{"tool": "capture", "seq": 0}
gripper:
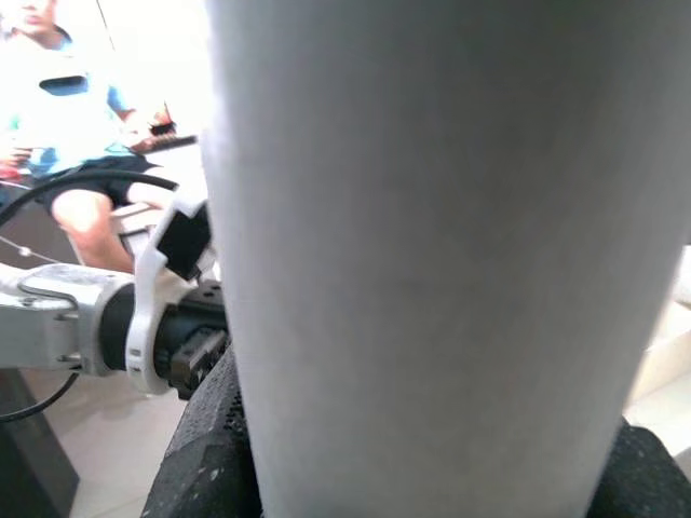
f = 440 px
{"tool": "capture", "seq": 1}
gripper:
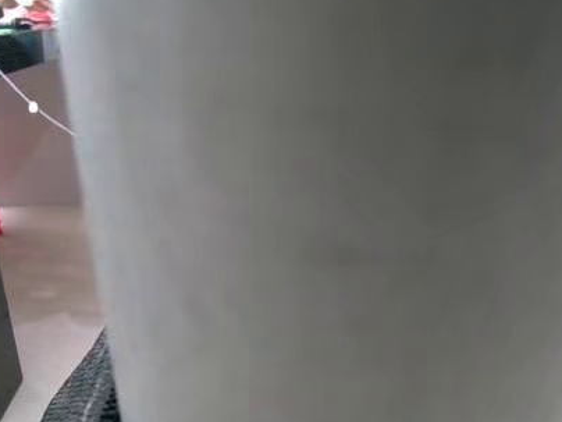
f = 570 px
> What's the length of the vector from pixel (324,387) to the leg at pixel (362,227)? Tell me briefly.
The Euclidean distance from pixel (324,387) to the leg at pixel (362,227) measures 0.017 m.
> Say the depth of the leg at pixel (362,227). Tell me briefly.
In this image, the depth of the leg at pixel (362,227) is roughly 0.048 m.
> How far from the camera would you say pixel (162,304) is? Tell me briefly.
Measured from the camera, pixel (162,304) is 0.056 m away.
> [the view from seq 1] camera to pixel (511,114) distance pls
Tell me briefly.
From where the picture was taken, pixel (511,114) is about 0.045 m away.
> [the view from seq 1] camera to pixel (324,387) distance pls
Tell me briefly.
The depth of pixel (324,387) is 0.054 m.
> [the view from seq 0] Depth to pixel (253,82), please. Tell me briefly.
Along the camera's viewing axis, pixel (253,82) is 0.046 m out.
